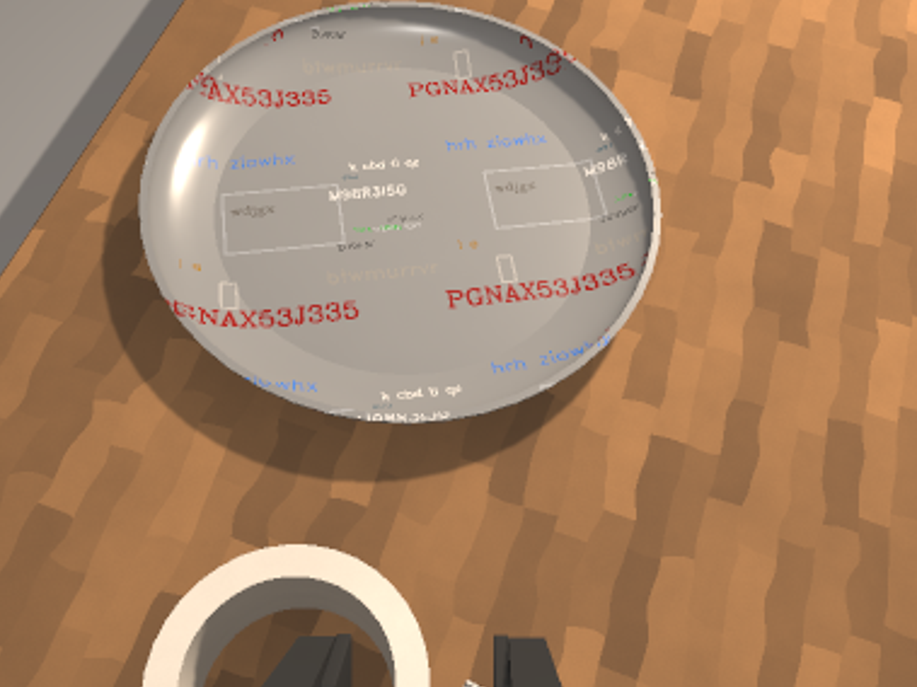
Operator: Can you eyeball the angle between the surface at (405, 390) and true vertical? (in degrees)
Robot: 68 degrees.
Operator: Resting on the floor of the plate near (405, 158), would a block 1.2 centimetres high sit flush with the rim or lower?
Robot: Yes.
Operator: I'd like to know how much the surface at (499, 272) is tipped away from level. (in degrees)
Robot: 0 degrees.
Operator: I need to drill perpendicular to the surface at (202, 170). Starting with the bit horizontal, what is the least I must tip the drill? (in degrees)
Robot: 68 degrees.
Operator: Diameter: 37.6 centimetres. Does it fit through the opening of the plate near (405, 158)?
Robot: No.
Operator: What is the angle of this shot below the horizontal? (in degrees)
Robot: 62 degrees.
